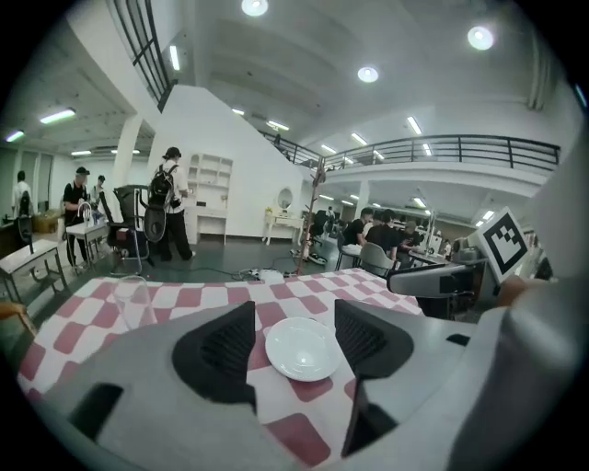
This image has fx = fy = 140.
Which is nearer to us in this shot, the point at (281, 222) or the point at (350, 244)?
the point at (350, 244)
Which is nearer to us in this shot, the point at (181, 206) or the point at (323, 201)?
the point at (181, 206)
Which is nearer to us in this shot, the point at (363, 206) or the point at (202, 259)?
the point at (202, 259)
Is the point at (257, 209) at less than 2 meters from the camera?
no
Please give distance of the point at (350, 244) from the point at (323, 201). Round it.
roughly 4.8 meters
